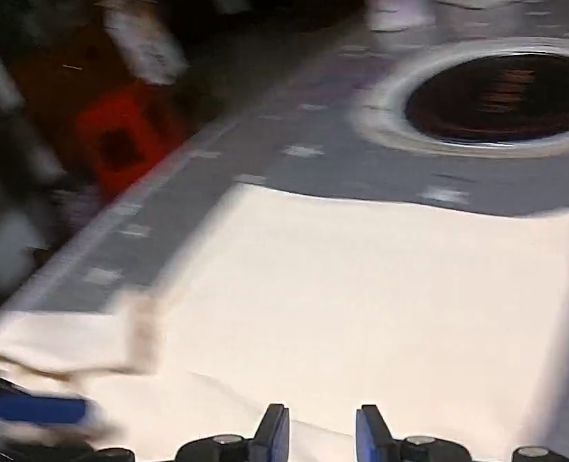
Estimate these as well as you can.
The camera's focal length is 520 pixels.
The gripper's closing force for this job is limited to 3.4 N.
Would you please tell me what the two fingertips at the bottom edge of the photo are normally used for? They are normally used for grasping and holding objects.
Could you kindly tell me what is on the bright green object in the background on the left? The object in the background on the left is actually red rather than green, and it has a dark patch on it.
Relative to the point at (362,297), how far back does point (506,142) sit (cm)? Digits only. 10.2
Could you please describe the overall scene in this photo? A blurry view from above a gripper shows a grey surface with pale star-like marks, and a large cream-coloured cloth or sheet lies across it. A round, dark item with a pale rim sits toward the upper right, and a red object stands in the dim background on the left. Two gripper fingertips are visible at the bottom edge.
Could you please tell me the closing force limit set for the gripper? 3.4 N
